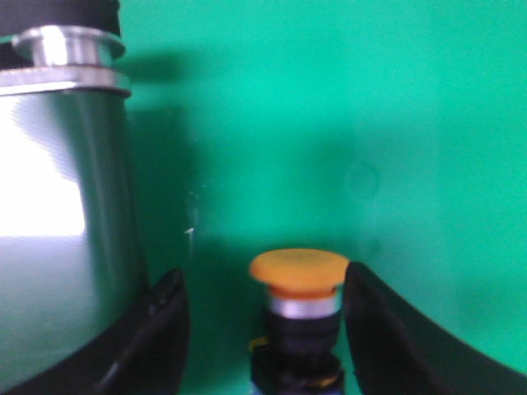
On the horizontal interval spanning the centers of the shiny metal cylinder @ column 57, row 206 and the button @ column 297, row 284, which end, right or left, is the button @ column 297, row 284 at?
right

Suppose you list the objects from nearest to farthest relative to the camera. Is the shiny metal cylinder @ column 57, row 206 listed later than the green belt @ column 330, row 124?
no

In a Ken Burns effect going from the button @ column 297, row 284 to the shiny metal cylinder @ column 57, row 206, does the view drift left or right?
left

